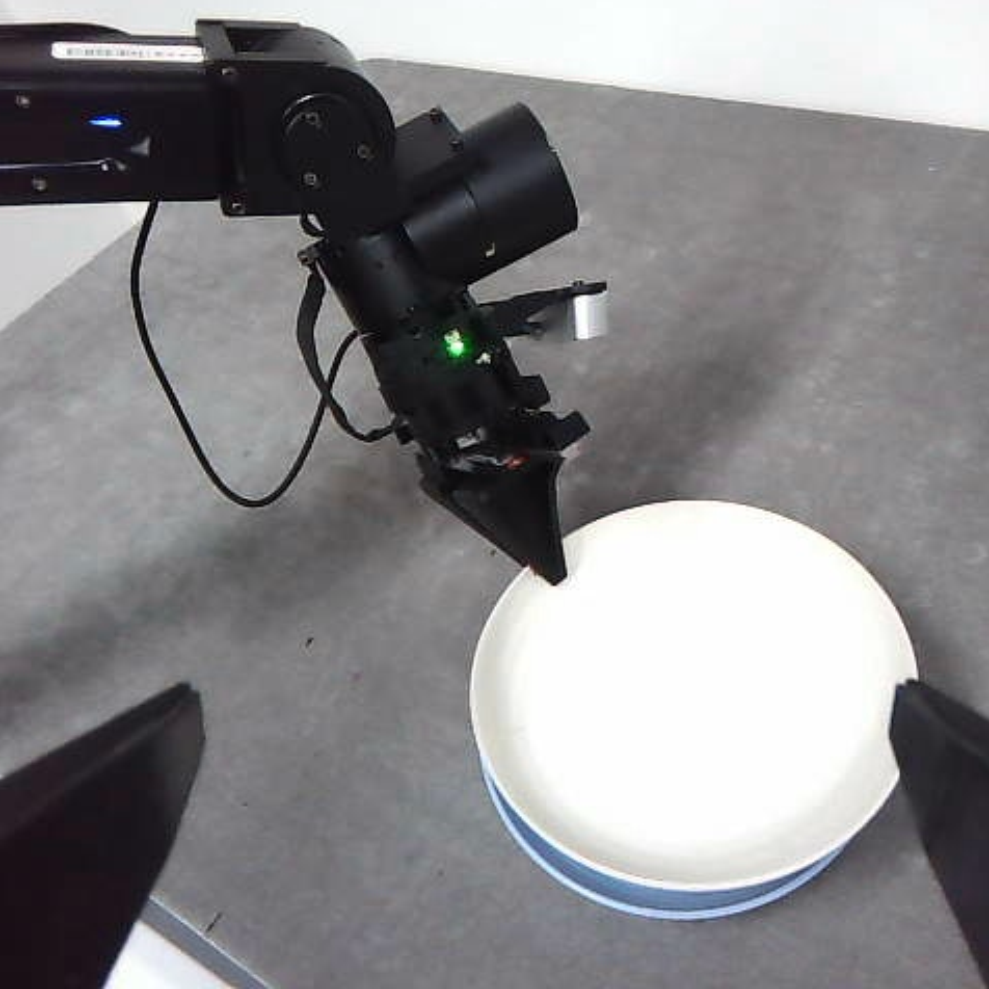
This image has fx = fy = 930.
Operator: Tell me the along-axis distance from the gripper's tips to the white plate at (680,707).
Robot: 27.8 cm
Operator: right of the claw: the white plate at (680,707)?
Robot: yes
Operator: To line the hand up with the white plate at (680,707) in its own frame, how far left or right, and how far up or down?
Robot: 6.4 cm to the right and 19.0 cm down
